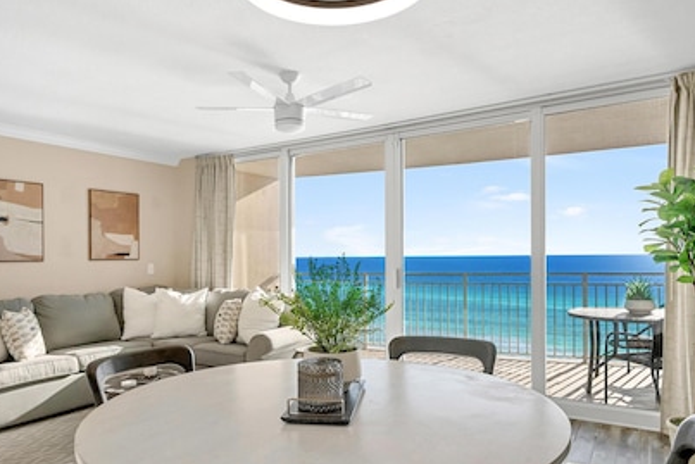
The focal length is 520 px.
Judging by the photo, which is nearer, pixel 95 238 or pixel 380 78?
pixel 380 78

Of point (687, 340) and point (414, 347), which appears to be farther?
point (687, 340)

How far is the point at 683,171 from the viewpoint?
11.4 ft

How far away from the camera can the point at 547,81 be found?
147 inches

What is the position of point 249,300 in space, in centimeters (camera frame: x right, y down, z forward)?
(-92, 65, 472)

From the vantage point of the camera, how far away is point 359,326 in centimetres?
153

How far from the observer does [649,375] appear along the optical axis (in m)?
4.68

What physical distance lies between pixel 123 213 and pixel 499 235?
386 cm

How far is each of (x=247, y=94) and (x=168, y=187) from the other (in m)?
2.64

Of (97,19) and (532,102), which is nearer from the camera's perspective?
(97,19)

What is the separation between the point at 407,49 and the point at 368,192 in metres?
2.04

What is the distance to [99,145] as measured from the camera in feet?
17.3

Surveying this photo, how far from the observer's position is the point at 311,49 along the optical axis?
3.04 meters

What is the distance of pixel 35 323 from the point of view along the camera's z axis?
399 cm

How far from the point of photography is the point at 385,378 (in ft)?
5.77

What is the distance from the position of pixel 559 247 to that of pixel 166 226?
4.24m

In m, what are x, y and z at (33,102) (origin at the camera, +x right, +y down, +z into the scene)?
(-2.40, -0.98, 3.89)

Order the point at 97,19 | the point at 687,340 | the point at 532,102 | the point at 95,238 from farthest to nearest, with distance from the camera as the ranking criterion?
the point at 95,238, the point at 532,102, the point at 687,340, the point at 97,19

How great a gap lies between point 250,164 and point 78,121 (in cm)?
188

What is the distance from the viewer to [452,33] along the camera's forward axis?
2902mm

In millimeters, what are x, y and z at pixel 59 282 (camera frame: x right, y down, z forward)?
(-2812, 493, 4860)

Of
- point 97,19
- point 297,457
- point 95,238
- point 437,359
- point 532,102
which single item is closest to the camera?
point 297,457

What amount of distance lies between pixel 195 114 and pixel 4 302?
2.27m
